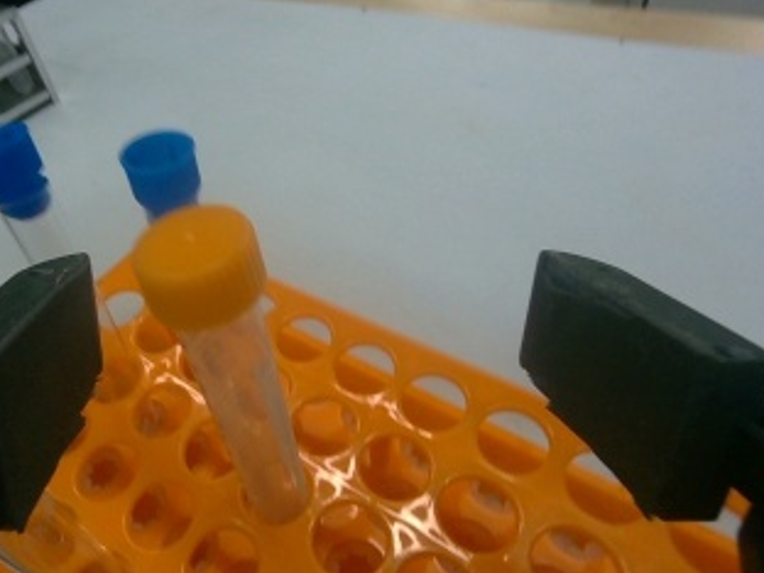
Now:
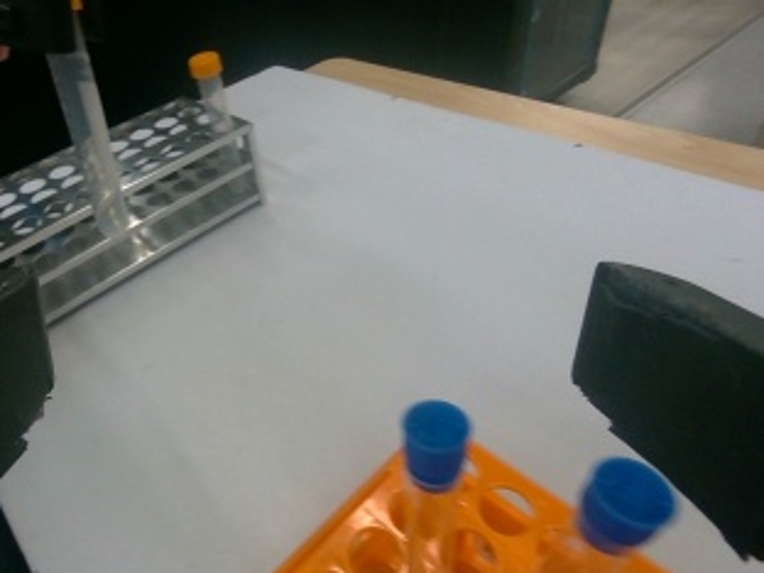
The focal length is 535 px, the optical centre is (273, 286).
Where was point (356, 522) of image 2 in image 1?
hidden
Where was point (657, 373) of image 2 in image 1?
on the gripper
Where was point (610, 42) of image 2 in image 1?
out of view
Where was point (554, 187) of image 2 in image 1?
[338, 46]
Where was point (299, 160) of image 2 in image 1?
[98, 57]
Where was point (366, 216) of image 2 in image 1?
[157, 97]
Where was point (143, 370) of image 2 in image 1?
out of view
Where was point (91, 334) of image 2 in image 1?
out of view
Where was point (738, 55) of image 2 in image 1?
out of view
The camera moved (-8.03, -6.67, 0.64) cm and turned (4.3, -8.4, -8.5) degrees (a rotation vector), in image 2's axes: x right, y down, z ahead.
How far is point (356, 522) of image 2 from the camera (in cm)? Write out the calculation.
In image 1: hidden, so can't triangulate
Estimated depth: about 19.4 cm
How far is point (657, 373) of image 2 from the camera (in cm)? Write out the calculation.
In image 1: it moves with the camera, so can't triangulate
Estimated depth: about 7.2 cm
